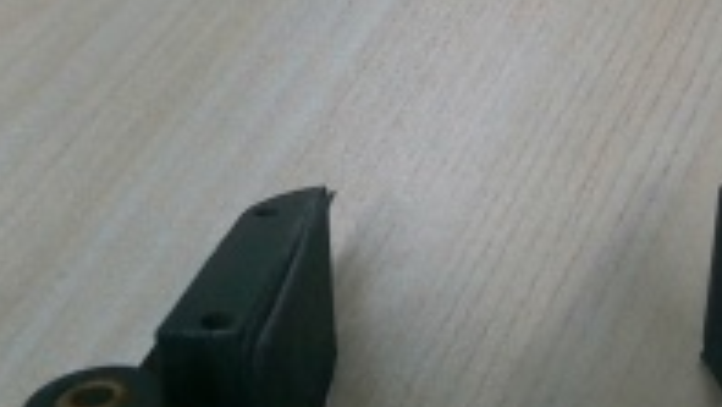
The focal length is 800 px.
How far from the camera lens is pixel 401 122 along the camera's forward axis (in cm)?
12.2

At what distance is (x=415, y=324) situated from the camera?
112 millimetres

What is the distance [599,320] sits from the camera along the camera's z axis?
109 mm

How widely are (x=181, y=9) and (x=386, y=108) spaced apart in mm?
38

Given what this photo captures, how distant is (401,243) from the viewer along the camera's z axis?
0.12 metres

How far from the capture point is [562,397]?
106 mm

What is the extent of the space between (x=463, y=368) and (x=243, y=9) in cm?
6.8

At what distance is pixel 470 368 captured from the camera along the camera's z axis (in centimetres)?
10.9

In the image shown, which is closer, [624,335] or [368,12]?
[624,335]

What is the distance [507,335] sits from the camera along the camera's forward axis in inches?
4.32

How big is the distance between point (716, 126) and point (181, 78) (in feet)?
0.27

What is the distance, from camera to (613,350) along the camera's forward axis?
0.11 metres

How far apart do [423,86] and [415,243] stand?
2.6 centimetres

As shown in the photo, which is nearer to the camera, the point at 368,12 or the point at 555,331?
the point at 555,331

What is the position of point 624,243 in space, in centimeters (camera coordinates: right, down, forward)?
(3.8, 0.6, 11.2)

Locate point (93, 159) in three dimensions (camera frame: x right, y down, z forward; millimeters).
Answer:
(-40, -7, 126)

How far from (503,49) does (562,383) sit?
0.05 m

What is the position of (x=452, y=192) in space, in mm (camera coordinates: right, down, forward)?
(14, -2, 118)

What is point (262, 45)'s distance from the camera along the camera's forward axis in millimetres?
130

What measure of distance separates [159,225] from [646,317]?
7.2cm
